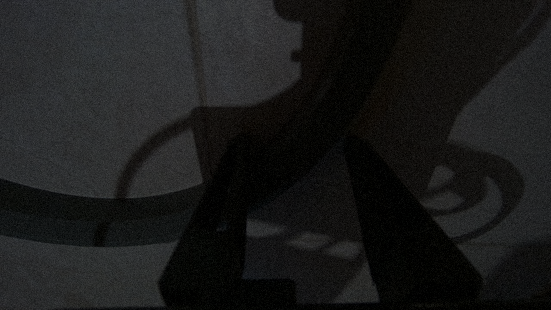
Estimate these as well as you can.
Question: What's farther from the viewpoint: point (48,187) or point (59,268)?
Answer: point (59,268)

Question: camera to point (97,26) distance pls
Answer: 0.095 m

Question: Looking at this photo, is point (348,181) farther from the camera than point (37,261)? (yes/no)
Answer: no

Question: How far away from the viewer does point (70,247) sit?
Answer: 0.173 m

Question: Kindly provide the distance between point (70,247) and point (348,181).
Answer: 0.175 m

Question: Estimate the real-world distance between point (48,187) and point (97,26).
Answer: 0.096 m

